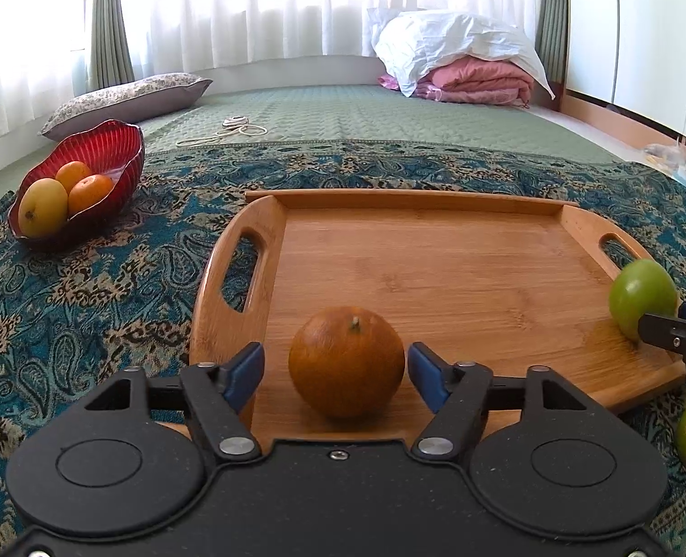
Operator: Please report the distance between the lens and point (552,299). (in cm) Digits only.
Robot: 22.0
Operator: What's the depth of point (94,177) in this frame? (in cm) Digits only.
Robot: 30.8
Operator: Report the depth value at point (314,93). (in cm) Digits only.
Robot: 115.4
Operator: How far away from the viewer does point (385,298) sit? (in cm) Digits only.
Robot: 22.3
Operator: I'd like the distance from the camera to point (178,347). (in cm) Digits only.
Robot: 18.8
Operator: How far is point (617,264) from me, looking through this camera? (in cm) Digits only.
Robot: 25.1
